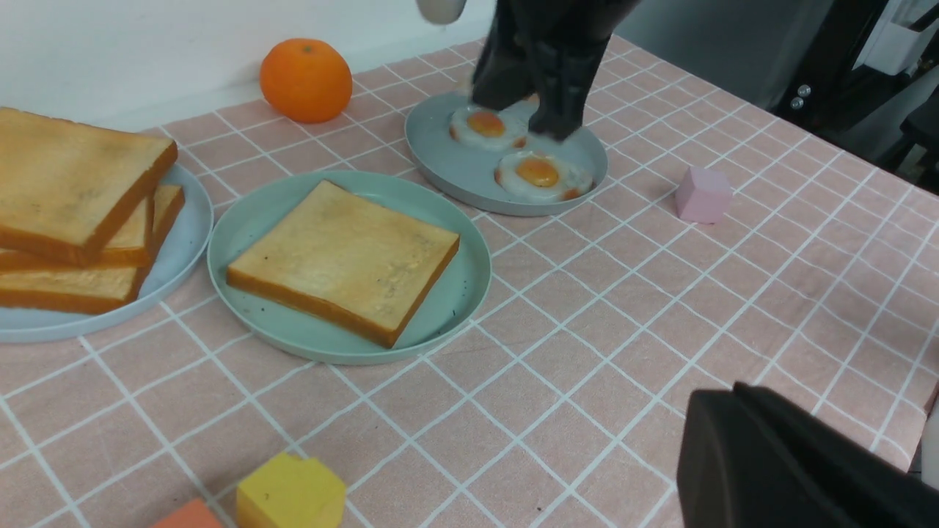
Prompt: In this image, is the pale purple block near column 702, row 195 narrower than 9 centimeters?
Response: Yep

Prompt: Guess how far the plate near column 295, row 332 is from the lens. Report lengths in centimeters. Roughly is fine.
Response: 41 centimeters

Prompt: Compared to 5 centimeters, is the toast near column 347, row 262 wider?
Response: Yep

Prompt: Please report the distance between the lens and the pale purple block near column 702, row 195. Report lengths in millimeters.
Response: 571 millimeters

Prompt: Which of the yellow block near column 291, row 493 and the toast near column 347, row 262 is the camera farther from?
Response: The toast

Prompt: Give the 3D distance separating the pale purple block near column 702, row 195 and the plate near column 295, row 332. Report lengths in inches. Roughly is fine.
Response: 14 inches

